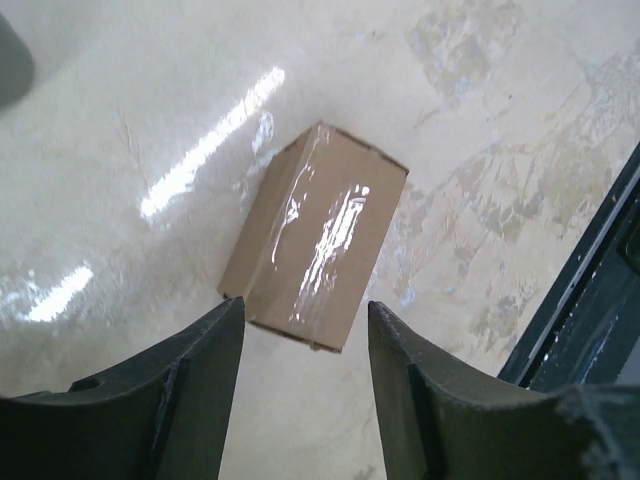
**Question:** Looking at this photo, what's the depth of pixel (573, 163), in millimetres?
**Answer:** 429 mm

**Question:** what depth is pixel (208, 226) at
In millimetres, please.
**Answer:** 281 mm

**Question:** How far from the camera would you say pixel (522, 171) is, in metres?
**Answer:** 0.399 m

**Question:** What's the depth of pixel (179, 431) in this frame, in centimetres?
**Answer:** 8.1 cm

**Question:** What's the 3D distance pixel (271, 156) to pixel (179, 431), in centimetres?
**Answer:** 24.1 cm

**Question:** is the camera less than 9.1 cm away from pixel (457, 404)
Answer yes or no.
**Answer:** Yes

